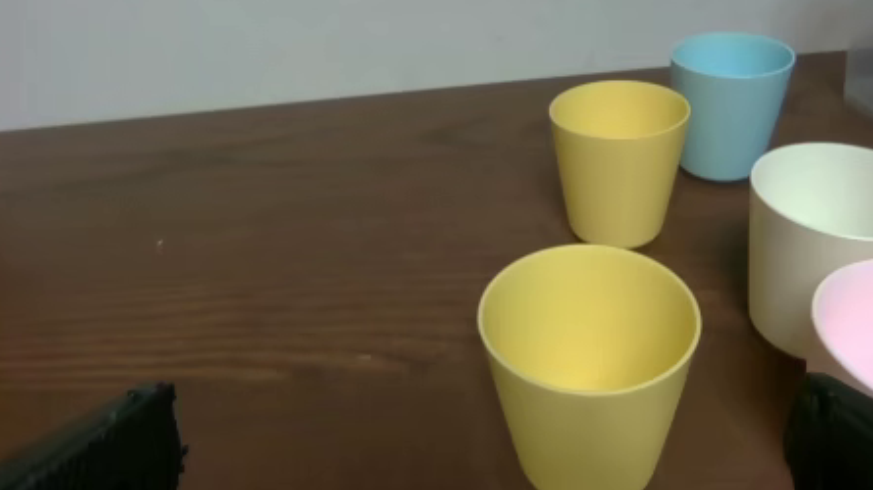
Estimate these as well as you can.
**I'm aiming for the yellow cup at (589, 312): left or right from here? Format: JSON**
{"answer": "right"}

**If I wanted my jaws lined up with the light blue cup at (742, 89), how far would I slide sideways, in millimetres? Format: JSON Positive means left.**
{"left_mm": -164}

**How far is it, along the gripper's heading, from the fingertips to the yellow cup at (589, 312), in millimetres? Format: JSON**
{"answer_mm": 145}

